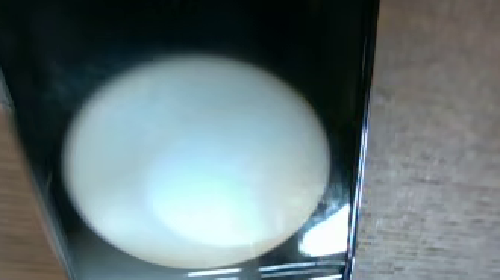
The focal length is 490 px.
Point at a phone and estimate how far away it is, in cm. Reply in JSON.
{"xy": [176, 50], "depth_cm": 9.2}
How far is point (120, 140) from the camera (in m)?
0.102
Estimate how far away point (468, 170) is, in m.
0.122
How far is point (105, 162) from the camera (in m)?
0.105
